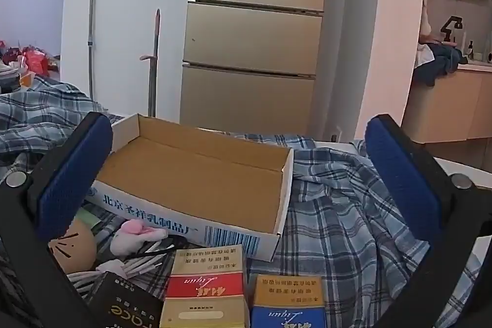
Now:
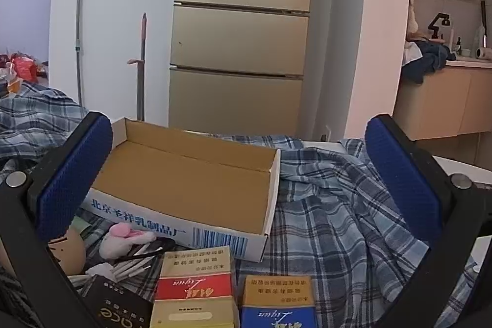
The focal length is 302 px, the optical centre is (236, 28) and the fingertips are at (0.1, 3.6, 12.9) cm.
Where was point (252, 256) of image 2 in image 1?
[264, 255]
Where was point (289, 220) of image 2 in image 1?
[300, 220]
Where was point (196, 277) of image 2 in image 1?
[207, 276]
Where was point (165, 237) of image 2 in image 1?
[177, 234]
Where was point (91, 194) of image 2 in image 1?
[103, 190]
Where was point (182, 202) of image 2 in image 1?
[194, 200]
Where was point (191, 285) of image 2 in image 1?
[202, 284]
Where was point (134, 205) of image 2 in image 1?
[146, 201]
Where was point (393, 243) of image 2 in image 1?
[403, 245]
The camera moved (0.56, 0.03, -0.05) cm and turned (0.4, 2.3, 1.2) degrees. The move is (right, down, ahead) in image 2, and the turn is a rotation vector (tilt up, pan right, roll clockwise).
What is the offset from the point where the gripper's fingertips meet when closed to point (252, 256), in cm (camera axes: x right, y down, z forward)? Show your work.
In image 1: (264, 255)
Lens distortion: too large to triangulate
Estimated depth ≈ 21.5 cm
Right of the camera ≈ 1.5 cm
Down from the camera ≈ 20.6 cm
Offset = (right, down, depth) - fingertips = (1.5, 20.6, 21.5) - (0.1, 3.6, 12.9) = (1.4, 17.0, 8.6) cm
Between the fingers? no
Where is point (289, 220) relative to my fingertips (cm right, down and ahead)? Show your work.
In image 1: (300, 220)
Lens distortion: too large to triangulate
Estimated depth ≈ 28.2 cm
Right of the camera ≈ 5.9 cm
Down from the camera ≈ 21.3 cm
Offset = (right, down, depth) - fingertips = (5.9, 21.3, 28.2) - (0.1, 3.6, 12.9) = (5.8, 17.7, 15.3) cm
Between the fingers? no
